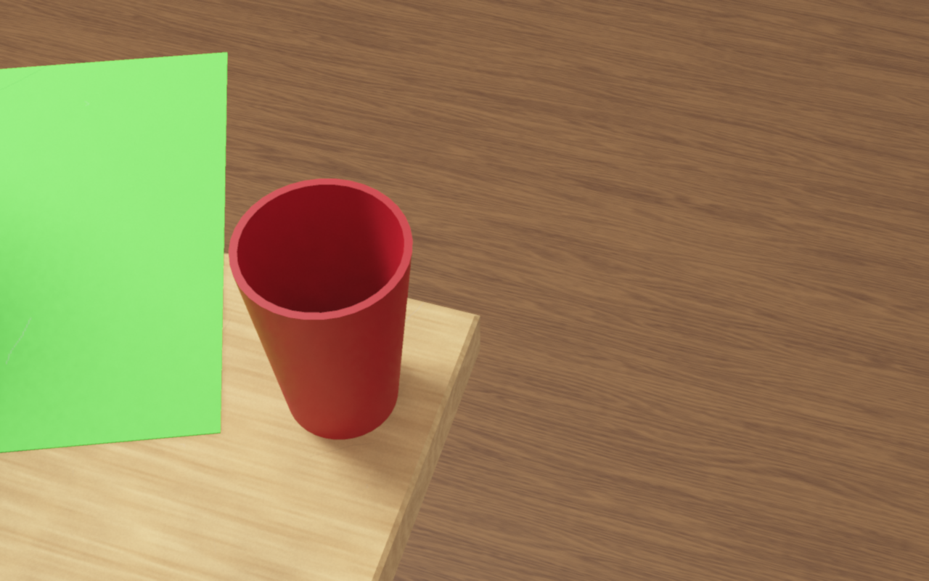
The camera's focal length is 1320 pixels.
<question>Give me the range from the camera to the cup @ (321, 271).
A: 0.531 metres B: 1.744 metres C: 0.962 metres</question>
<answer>A</answer>
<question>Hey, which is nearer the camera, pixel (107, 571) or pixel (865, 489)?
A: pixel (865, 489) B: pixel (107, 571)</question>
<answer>B</answer>
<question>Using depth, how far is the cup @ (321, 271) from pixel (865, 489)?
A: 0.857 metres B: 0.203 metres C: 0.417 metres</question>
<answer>A</answer>
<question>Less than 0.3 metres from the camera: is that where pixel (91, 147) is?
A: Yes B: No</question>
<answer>B</answer>
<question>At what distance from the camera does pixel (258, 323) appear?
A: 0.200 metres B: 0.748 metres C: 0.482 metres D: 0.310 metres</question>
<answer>C</answer>
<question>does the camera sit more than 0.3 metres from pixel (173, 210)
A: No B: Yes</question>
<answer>B</answer>
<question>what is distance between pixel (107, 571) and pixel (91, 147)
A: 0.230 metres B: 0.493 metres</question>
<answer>A</answer>
